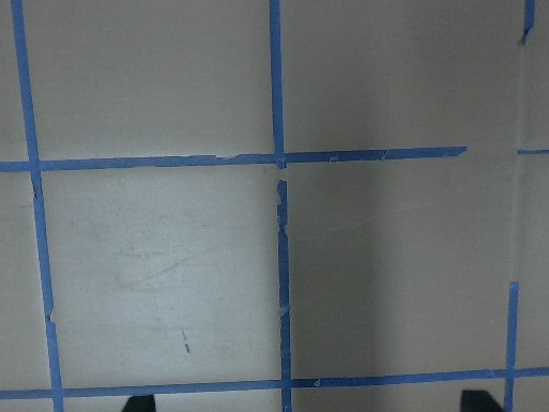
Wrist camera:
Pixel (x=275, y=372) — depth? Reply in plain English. Its depth is about 51.9 centimetres.
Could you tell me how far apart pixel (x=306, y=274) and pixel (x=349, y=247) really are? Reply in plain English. About 5.1 centimetres, straight-line.
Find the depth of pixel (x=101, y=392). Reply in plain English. 51.3 centimetres or so.
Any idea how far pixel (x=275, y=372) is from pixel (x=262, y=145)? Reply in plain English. I'd say 23.9 centimetres.
